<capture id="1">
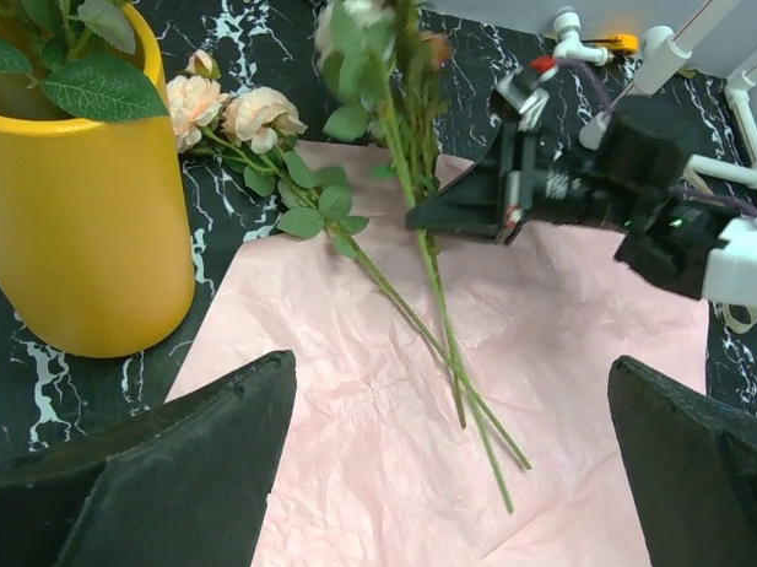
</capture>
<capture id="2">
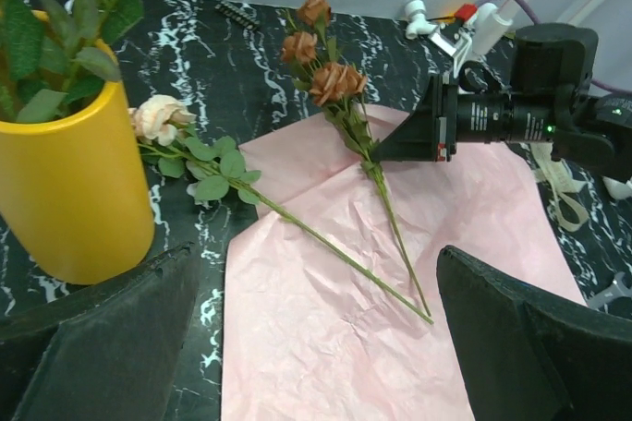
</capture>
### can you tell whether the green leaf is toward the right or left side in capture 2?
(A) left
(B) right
(A)

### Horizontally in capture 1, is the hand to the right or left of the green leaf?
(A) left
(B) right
(B)

